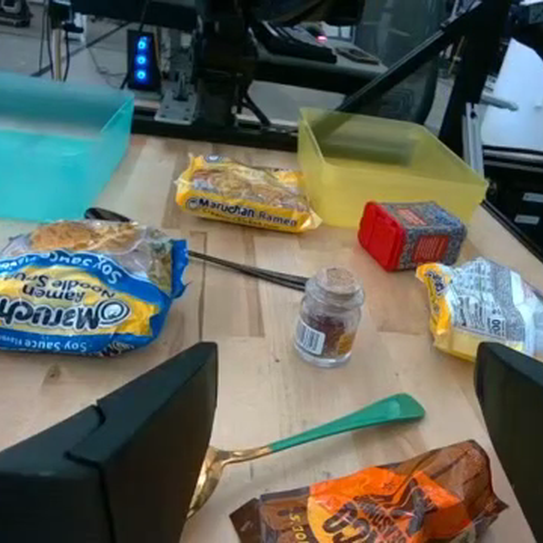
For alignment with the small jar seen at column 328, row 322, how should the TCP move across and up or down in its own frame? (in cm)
right: 0.2 cm / down: 7.8 cm
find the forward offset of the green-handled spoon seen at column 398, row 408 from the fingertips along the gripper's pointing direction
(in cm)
15.3 cm
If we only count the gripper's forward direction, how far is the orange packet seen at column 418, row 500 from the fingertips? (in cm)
7.5 cm
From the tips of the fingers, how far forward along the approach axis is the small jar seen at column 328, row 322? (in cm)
18.7 cm
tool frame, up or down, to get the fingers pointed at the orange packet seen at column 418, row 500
down
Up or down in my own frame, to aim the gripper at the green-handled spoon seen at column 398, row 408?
down
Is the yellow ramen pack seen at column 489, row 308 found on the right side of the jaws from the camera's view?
yep
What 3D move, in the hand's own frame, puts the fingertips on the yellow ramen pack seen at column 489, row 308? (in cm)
right: 11.9 cm / down: 8.6 cm / forward: 22.5 cm
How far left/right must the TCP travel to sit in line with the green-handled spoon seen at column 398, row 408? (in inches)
right: 1.7 in
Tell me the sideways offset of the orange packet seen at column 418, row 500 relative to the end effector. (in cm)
right: 4.0 cm
